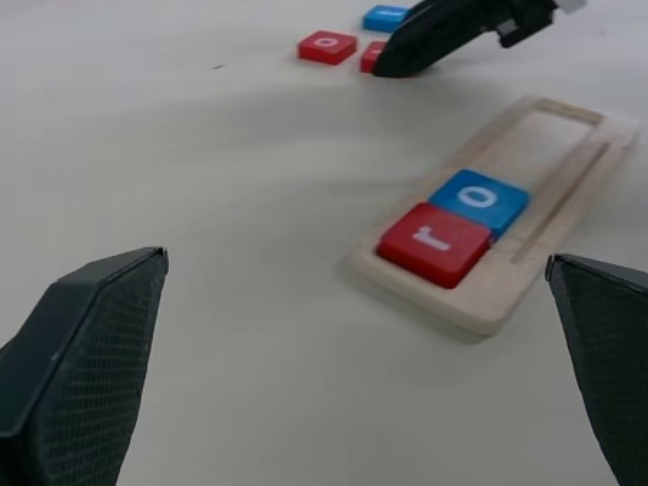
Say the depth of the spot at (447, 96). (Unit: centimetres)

30.6

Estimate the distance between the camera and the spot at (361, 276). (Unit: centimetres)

20.8

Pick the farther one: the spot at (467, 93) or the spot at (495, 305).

spot at (467, 93)

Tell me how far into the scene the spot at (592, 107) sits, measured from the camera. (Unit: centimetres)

29.3

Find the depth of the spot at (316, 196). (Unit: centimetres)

24.0

